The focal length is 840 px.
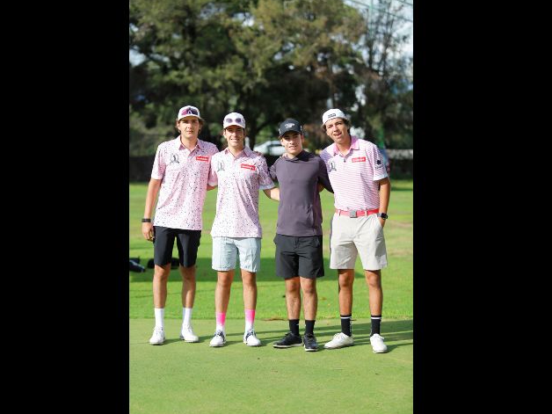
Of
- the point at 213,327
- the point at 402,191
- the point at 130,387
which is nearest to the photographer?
the point at 130,387

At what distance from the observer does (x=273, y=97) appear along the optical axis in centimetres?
3644

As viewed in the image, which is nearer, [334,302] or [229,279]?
[229,279]

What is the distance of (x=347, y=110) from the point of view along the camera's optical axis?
119 ft

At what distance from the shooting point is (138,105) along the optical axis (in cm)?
3429

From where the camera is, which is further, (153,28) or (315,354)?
(153,28)

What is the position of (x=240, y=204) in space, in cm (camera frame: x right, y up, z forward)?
(-27, 2, 634)

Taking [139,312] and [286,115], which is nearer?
[139,312]

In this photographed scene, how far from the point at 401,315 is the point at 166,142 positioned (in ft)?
9.70

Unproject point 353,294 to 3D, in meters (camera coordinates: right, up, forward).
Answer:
(0.90, -1.02, 9.70)

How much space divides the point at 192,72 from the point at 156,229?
28.6 m

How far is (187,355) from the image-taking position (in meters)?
6.08

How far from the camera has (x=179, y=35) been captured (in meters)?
35.1

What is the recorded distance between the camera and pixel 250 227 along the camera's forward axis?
637cm

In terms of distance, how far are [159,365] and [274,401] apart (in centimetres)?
112

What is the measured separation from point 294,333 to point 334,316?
1.63 meters

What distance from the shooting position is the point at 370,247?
621cm

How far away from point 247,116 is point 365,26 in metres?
6.45

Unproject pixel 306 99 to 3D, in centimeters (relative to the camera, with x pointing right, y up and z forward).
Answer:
(131, 465, 3639)

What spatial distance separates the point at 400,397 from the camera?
16.5ft

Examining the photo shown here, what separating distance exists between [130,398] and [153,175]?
2.05 metres

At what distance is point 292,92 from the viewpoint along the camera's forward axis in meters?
36.5

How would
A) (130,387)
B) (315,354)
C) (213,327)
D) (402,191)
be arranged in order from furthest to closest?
(402,191), (213,327), (315,354), (130,387)
